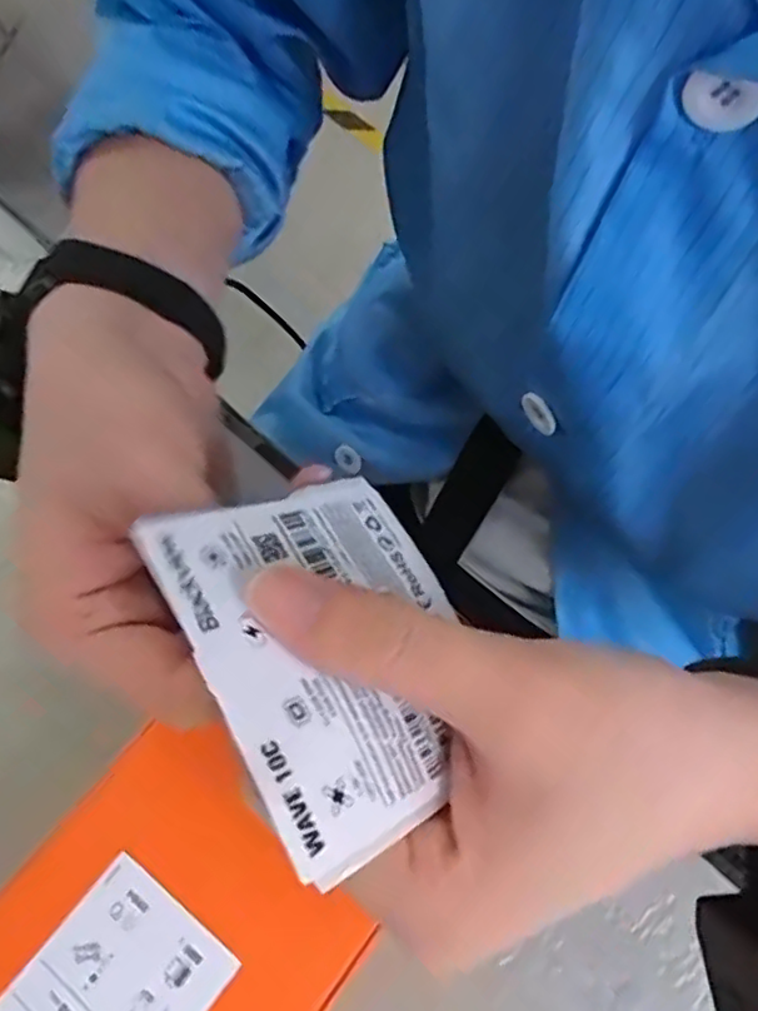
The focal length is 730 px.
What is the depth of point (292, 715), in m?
0.165
